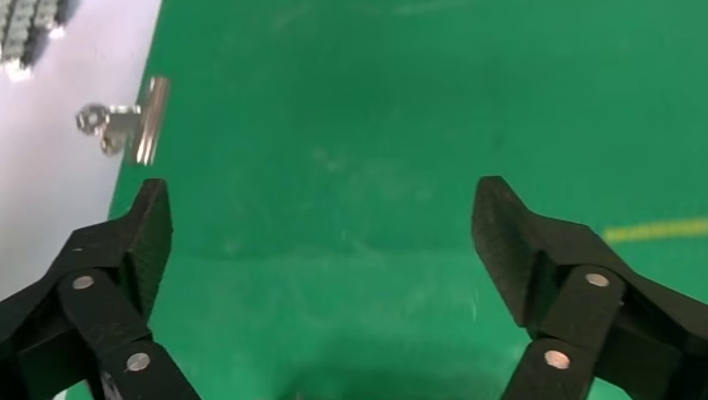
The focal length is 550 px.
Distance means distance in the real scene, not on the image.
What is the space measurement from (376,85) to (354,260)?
0.407 ft

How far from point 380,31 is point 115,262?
31.5 cm

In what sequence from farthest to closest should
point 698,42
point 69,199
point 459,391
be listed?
point 69,199 > point 698,42 > point 459,391

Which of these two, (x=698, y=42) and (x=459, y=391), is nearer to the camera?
(x=459, y=391)

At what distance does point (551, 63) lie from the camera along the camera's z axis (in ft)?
1.191

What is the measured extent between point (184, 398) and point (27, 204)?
0.483 meters

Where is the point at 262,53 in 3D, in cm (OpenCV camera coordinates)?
(-6.7, -10.7, 39.3)

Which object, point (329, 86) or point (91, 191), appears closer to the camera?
point (329, 86)

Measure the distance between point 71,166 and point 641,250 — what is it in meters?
0.458

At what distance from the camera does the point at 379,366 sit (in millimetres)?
286

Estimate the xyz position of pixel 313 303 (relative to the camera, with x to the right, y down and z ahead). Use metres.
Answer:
(-0.023, 0.056, 0.304)

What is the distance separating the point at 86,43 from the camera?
0.589 m

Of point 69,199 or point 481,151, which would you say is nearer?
point 481,151

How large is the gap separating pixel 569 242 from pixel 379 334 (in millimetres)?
179

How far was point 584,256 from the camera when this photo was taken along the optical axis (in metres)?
0.123

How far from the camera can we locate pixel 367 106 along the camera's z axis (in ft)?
1.185

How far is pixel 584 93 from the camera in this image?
0.351 m

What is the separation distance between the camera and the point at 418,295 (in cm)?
30.1

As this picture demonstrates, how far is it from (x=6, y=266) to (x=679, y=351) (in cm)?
49.1

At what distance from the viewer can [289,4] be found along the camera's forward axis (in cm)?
41.1

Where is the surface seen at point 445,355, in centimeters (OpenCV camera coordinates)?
(4.4, 7.7, 28.6)

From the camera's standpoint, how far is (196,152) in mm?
359

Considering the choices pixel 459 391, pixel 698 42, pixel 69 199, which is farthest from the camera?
pixel 69 199
